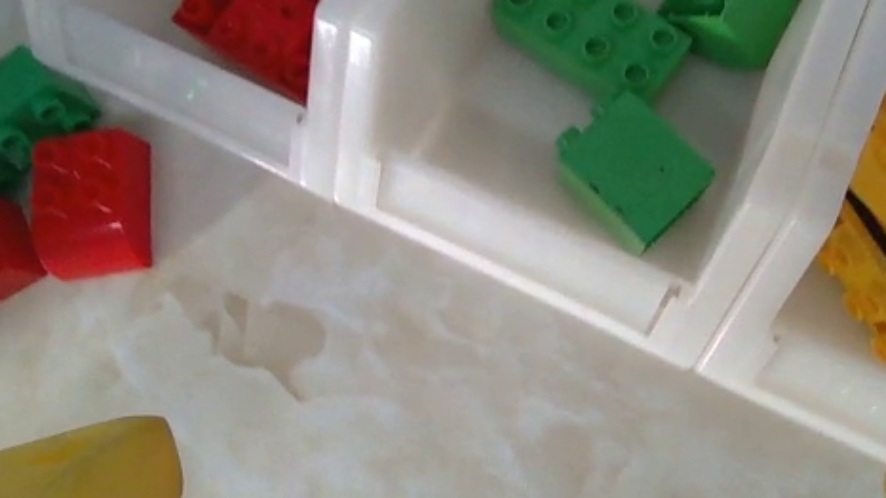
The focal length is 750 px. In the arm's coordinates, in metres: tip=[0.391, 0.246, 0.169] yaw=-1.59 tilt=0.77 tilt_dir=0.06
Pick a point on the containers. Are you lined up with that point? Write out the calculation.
Containers: pixel (683, 318)
Where the gripper would land if lowered vertically: (568, 432)
Error right in the picture ≈ 0.033 m
Error up in the picture ≈ 0.030 m
Picture right, in the arm's axes = (cos(yaw), sin(yaw)) = (cos(-1.59), sin(-1.59)) = (-0.019, -1.000)
Picture up, in the arm's axes = (-sin(yaw), cos(yaw)) = (1.000, -0.019)
Move = error right · picture right + error up · picture up = 0.033 · (-0.019, -1.000) + 0.030 · (1.000, -0.019) = (0.029, -0.034) m
Goal = tip + move = (0.391, 0.246) + (0.029, -0.034) = (0.420, 0.212) m
Length of the move = √(0.029² + (-0.034)²) = 0.045 m
Lined up (within 0.02 m)? 0.045 ≥ 0.02, so no
